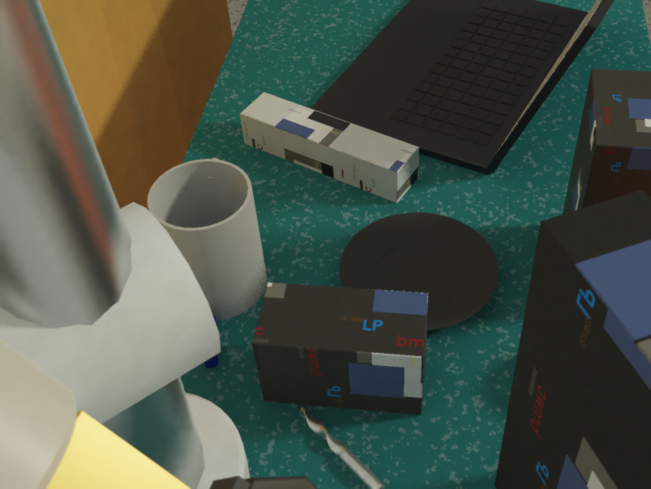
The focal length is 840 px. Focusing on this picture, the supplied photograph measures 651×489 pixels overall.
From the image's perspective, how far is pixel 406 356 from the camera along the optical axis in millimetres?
607

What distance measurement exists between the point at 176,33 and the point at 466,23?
0.539m

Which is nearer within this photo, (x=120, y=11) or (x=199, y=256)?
(x=199, y=256)

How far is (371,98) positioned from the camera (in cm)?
93.0

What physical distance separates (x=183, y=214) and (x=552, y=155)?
15.15 inches

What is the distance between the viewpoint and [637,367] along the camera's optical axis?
368 millimetres

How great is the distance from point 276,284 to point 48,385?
0.450 meters

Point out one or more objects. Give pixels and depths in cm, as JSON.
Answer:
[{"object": "mug", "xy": [221, 244], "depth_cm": 67.7}, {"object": "box", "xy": [342, 347], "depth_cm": 61.5}, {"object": "plate", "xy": [424, 263], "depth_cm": 76.6}]

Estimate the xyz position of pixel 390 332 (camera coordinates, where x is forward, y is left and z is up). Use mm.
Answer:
(622, -48, -66)

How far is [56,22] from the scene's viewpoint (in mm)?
961

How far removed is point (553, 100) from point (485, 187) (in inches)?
6.46

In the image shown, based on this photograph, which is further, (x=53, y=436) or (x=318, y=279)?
(x=318, y=279)

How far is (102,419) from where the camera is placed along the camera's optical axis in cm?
46.3

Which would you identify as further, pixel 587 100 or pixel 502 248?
pixel 502 248

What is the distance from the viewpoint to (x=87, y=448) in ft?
0.713

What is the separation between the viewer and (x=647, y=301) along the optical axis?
379mm

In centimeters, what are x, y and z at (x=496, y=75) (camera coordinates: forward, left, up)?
(94.5, -19.4, 19.1)

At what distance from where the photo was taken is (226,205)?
752mm
